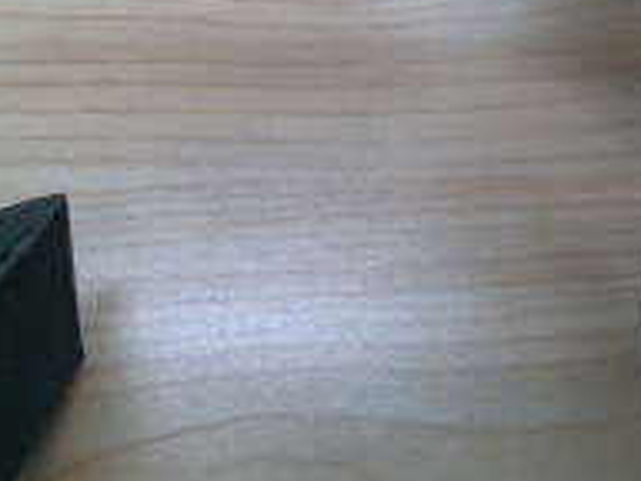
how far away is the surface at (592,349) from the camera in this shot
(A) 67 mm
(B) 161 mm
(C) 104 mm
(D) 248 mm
(C)
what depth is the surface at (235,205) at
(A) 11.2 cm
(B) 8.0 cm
(A)
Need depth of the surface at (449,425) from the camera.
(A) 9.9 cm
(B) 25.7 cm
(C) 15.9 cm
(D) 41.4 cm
(A)
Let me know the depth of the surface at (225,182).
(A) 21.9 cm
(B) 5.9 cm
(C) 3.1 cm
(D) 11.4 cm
(D)
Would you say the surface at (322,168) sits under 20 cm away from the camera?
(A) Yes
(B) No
(A)
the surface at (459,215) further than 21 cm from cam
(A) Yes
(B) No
(B)
